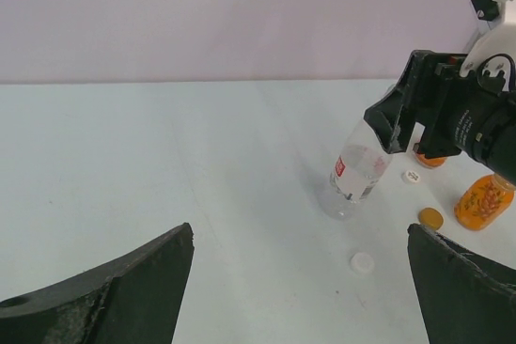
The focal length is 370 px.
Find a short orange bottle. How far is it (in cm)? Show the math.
Location: (490, 195)
Edges: (470, 188), (498, 215)
Apparent span = sqrt((498 - 470)**2 + (215 - 188)**2) = 39 px
True span ~ 5.9 cm
Distance from the camera = focal length * true span / apparent span = 370 * 5.9 / 39 = 56.0 cm
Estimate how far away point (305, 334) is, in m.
0.434
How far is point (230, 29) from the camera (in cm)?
63.8
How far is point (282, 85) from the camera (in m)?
0.746
